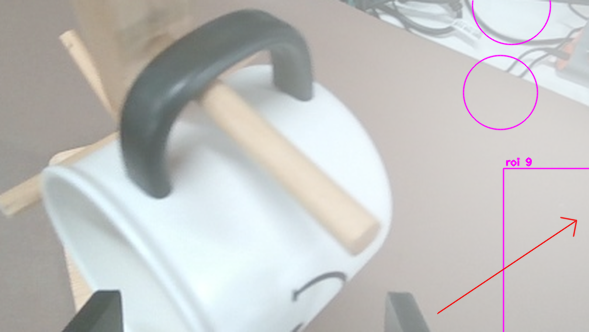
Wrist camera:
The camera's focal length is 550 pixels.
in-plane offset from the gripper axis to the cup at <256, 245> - 0.1 inches to the right, 1.2 inches up.
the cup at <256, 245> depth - 5.9 inches.
